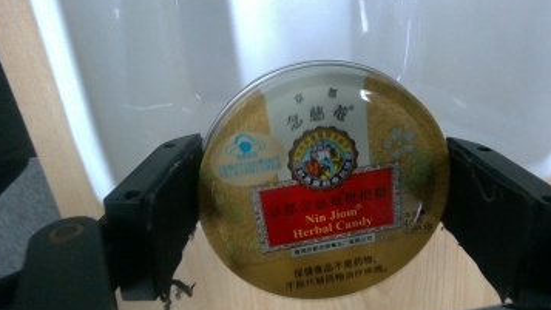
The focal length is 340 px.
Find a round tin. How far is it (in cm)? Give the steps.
Pixel: (324, 179)
Edges: (199, 179), (448, 179)
Apparent size = 448 − 199 = 249 px
Real size ≈ 6.6 cm
Distance from the camera = focal length × real size / apparent size = 340 × 6.6 / 249 = 9.0 cm
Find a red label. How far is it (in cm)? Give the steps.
Pixel: (306, 213)
Edges: (264, 219), (395, 196)
Apparent size = √((395 − 264)² + (219 − 196)²) = 133 px
Real size ≈ 3.5 cm
Distance from the camera = focal length × real size / apparent size = 340 × 3.5 / 133 = 8.9 cm
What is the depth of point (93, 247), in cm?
6.0
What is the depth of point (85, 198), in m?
0.242
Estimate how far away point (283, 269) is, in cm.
9.2
